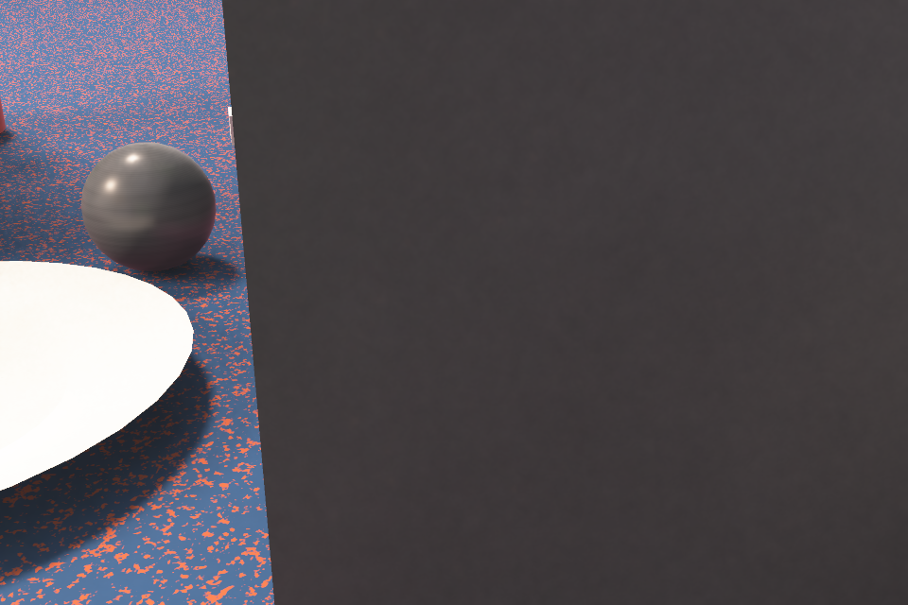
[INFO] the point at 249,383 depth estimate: 28 centimetres
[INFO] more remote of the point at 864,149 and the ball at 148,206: The ball at 148,206
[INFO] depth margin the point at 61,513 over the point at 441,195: 8 centimetres
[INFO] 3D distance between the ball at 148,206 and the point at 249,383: 10 centimetres
